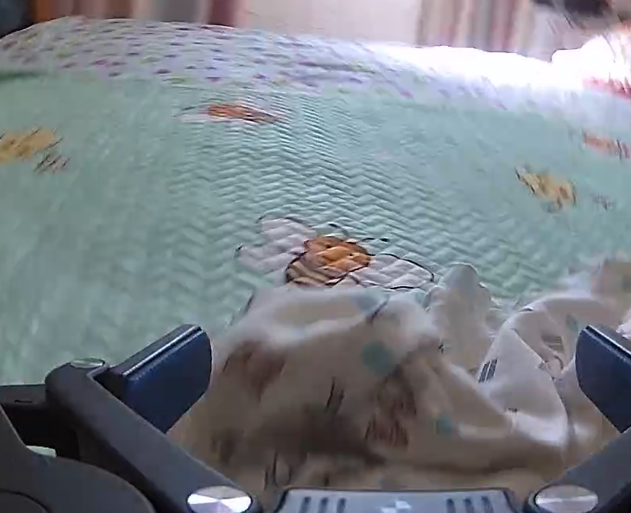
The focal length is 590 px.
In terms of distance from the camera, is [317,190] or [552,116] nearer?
[317,190]

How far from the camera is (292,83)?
101.0 centimetres

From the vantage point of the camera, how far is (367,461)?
210mm

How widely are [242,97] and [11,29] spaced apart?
153.2 centimetres

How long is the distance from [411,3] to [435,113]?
5.877 feet

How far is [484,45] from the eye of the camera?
2.436m

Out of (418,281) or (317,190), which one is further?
(317,190)

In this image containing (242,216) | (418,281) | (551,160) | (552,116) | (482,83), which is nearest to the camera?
(418,281)

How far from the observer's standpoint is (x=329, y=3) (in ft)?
7.831

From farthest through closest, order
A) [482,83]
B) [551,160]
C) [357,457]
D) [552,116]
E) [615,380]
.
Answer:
[482,83] → [552,116] → [551,160] → [357,457] → [615,380]

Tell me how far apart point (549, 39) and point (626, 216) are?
205.6cm

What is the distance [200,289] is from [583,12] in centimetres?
241.5

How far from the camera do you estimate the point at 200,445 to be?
0.732 feet

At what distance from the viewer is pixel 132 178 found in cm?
52.1

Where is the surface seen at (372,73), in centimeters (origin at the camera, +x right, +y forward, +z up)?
(11.4, 117.6, 37.5)

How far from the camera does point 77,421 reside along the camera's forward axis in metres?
0.086

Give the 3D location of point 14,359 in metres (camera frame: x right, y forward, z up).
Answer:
(-0.162, 0.286, -0.058)

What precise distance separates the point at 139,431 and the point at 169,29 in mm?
1542

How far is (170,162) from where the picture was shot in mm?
569

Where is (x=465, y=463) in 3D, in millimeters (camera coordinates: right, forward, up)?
(52, 202, -76)

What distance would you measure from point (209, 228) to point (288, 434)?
0.262 m

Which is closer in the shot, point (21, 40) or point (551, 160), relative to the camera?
point (551, 160)

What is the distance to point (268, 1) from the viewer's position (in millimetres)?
2339
